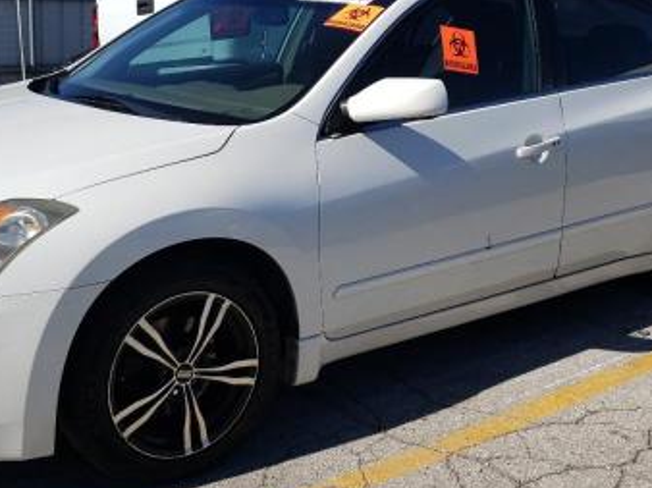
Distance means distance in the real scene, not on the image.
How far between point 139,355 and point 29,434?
385 millimetres

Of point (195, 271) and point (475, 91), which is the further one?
point (475, 91)

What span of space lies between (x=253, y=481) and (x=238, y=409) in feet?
0.75

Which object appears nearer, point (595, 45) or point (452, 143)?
point (452, 143)

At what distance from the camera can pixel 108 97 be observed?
375 centimetres

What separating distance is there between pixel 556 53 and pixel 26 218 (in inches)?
94.1

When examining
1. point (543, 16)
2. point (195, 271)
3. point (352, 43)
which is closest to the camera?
point (195, 271)

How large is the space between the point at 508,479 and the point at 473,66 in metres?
1.55

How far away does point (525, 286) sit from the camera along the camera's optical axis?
415cm

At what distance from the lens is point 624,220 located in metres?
4.48

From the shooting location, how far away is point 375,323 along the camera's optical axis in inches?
142

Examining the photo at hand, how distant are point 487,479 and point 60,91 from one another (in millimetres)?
2188

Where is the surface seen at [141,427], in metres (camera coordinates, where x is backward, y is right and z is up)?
(-3.05, -0.56, -0.55)

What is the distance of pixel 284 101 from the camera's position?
343 centimetres

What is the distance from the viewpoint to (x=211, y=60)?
3890 mm

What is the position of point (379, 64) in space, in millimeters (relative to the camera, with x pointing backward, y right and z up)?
(-3606, 185, 632)

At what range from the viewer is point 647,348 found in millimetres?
4445

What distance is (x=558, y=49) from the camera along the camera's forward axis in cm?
424

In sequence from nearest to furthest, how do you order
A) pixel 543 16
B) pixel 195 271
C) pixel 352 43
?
pixel 195 271, pixel 352 43, pixel 543 16

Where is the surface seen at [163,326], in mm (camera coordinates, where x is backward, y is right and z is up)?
(-3028, -487, -248)

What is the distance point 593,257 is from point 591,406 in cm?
77

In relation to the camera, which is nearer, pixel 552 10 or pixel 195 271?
pixel 195 271

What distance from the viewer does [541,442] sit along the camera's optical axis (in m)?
3.56
